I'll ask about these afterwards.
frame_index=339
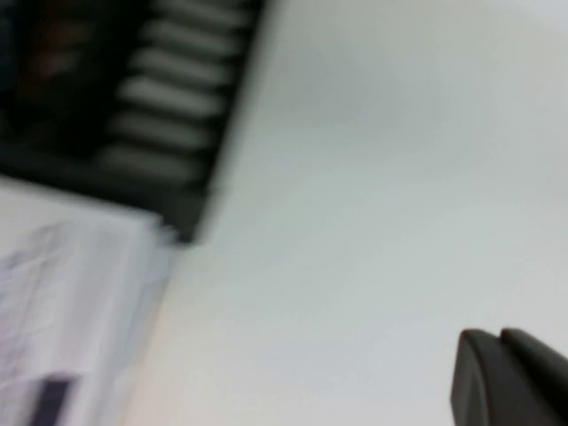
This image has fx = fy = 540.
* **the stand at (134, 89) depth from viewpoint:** 36.4 centimetres
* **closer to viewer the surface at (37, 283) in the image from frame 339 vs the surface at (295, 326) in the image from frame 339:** the surface at (37, 283) in the image from frame 339
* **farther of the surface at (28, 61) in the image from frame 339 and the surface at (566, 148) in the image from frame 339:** the surface at (566, 148) in the image from frame 339
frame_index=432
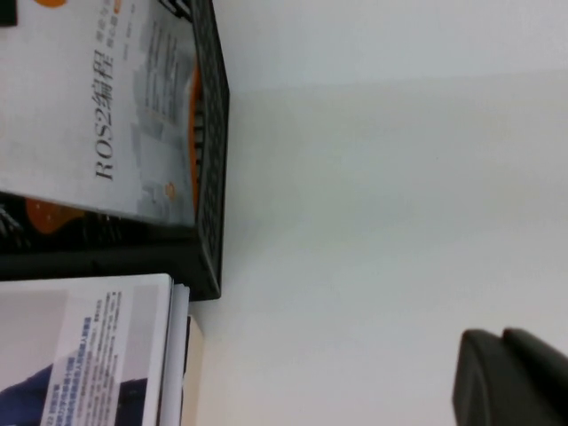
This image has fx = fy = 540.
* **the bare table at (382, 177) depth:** 53.1 centimetres
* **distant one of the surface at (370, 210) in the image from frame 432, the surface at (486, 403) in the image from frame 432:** the surface at (370, 210) in the image from frame 432
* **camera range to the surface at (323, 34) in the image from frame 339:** 41.7 centimetres
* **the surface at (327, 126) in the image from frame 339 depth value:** 39.6 centimetres
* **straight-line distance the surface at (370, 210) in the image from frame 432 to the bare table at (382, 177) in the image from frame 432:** 4.1 centimetres
